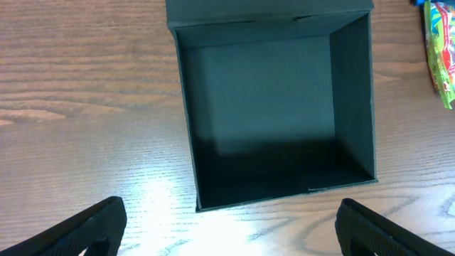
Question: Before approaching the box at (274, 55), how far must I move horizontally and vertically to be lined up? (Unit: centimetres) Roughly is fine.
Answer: right: 6cm, up: 2cm

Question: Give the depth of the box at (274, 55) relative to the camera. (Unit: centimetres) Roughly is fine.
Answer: approximately 30cm

